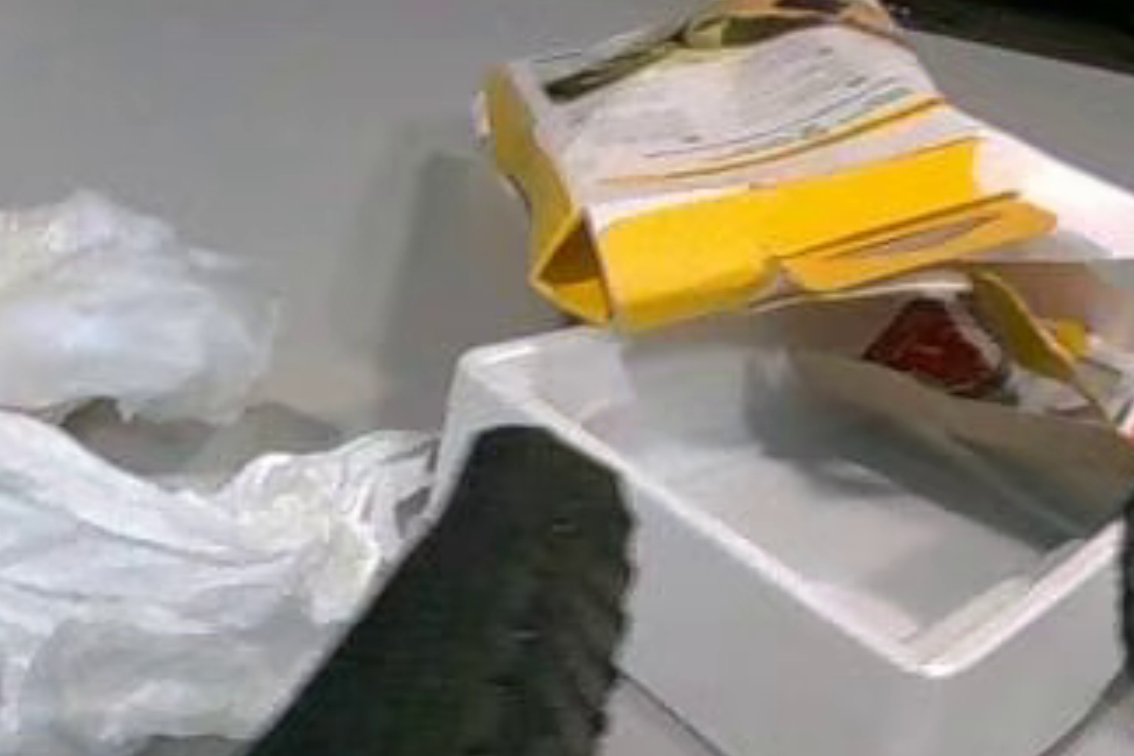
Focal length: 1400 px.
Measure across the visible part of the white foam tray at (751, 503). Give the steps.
Actual size ≈ 10.5 cm
Endpoints: (550, 336), (1048, 750)
Size in pixels = √((1048 - 550)² + (750 - 336)²) = 648 px
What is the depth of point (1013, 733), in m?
0.202
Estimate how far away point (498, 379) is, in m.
0.223
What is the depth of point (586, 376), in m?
0.243
